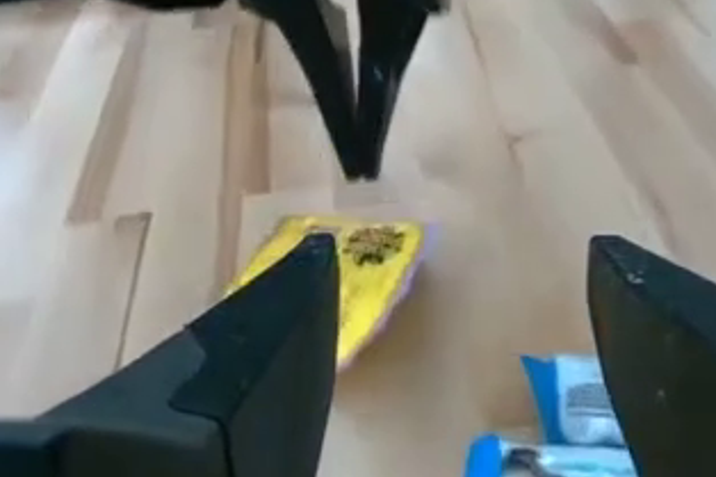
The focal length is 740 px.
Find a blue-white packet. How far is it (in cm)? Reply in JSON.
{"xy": [566, 382], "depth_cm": 24.2}
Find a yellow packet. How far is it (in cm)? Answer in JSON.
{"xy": [379, 245], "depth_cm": 28.9}
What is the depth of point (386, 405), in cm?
25.7
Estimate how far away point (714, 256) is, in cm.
29.5
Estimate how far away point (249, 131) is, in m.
0.40
